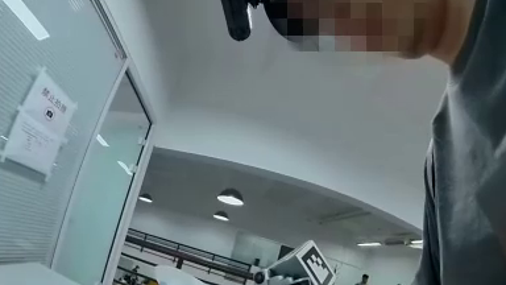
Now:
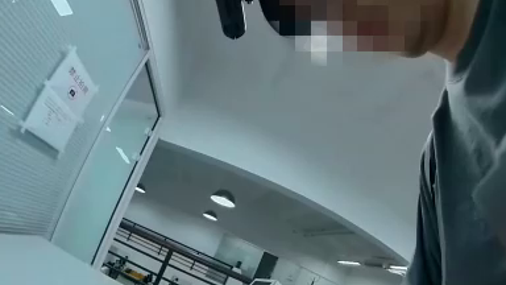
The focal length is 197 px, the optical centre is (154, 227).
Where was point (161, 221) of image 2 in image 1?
[171, 228]
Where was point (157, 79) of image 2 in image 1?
[141, 87]
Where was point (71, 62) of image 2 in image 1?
[43, 83]
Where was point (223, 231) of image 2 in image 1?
[236, 230]
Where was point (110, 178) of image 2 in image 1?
[107, 194]
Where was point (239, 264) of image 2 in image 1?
[257, 261]
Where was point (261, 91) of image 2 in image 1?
[251, 82]
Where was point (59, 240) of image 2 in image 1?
[60, 265]
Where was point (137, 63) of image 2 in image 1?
[116, 74]
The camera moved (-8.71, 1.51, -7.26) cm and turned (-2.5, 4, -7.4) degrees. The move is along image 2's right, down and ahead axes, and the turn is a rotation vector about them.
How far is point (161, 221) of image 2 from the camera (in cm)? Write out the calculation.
In image 1: (171, 228)
Lens distortion: small
Corrected for the turn = (171, 228) rotated by (2.5, -4, 7.4) degrees = (158, 221)
Shift in x = 158 - 161 = -3 px, too small to triangulate
Depth ≈ 443.4 cm
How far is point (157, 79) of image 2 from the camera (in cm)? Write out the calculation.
In image 1: (141, 87)
Lens distortion: too large to triangulate
Depth ≈ 166.3 cm
